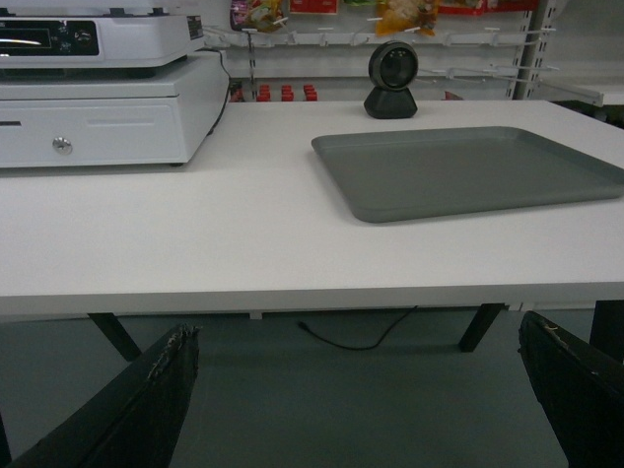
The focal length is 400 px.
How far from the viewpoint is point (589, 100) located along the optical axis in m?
1.122

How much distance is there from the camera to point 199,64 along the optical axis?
2.071 feet

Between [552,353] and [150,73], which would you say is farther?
[150,73]

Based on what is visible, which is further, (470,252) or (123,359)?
(123,359)

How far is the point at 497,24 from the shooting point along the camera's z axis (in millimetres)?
1298

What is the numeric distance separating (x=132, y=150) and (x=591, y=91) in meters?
1.219

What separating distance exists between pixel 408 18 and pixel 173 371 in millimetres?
1394

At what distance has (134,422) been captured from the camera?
7.2 cm

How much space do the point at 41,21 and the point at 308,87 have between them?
0.937m

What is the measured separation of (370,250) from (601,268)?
20.0 centimetres

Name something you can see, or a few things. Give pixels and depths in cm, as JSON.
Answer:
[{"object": "white cash drawer", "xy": [100, 115], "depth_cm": 48.9}]

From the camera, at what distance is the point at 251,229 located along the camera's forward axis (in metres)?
0.396

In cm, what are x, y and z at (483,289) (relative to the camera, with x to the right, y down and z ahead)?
(13.8, 4.5, 31.8)

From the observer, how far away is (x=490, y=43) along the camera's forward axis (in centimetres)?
131.1

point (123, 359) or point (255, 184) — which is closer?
point (255, 184)

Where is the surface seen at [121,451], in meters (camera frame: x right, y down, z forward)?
(-0.033, 0.038, 0.069)

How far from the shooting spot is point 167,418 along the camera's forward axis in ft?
0.276

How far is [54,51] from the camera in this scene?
465 millimetres
